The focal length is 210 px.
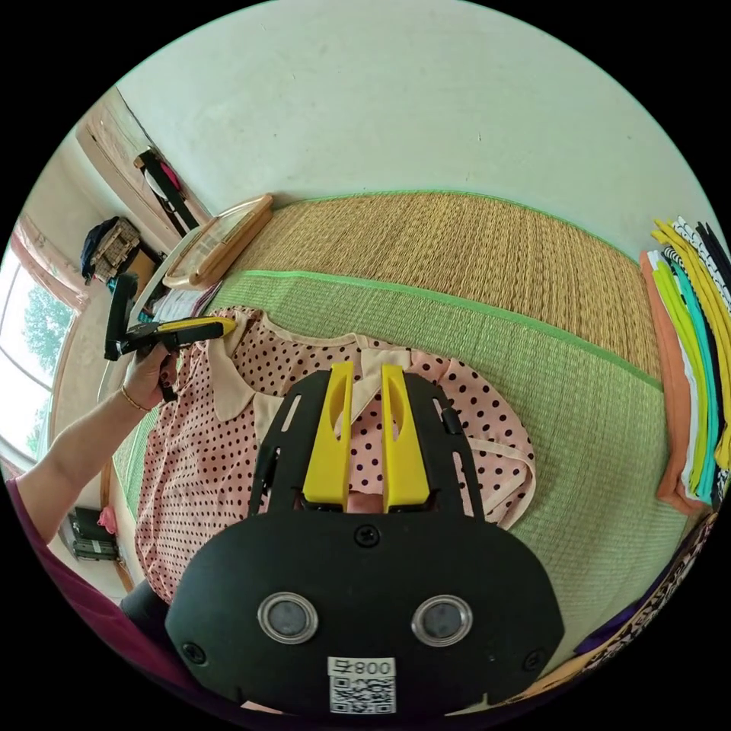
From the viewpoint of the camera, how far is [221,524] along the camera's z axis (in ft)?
0.73

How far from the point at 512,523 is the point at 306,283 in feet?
1.41

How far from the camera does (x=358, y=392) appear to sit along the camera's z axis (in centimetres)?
23.4

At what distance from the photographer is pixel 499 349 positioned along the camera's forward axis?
8.48 inches

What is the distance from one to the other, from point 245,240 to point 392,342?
531 mm

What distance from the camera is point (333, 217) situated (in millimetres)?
406

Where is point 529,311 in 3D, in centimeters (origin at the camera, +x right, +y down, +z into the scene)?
(21.1, -7.6, 21.8)

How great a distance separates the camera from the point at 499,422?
182 millimetres

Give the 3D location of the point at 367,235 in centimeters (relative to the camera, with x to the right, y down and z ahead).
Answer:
(0.5, -24.9, 34.5)

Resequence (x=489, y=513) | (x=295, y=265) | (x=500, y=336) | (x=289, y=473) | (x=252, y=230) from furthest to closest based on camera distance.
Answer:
1. (x=252, y=230)
2. (x=295, y=265)
3. (x=500, y=336)
4. (x=489, y=513)
5. (x=289, y=473)

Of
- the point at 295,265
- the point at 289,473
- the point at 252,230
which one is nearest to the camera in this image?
the point at 289,473

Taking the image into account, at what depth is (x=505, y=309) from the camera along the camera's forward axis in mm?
226

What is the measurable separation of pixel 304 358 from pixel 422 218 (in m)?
0.32

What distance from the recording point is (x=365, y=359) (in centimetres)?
24.5

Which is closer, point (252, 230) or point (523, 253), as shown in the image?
point (523, 253)

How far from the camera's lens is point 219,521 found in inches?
8.94

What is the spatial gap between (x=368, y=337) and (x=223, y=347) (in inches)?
10.71

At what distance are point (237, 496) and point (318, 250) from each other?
0.43m

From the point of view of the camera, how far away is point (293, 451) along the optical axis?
7.1 cm

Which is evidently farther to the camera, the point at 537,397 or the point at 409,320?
the point at 409,320

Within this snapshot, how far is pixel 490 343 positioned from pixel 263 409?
29.7 cm

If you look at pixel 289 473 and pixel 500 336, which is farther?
pixel 500 336

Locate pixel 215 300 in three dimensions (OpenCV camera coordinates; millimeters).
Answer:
(-368, -176, 432)
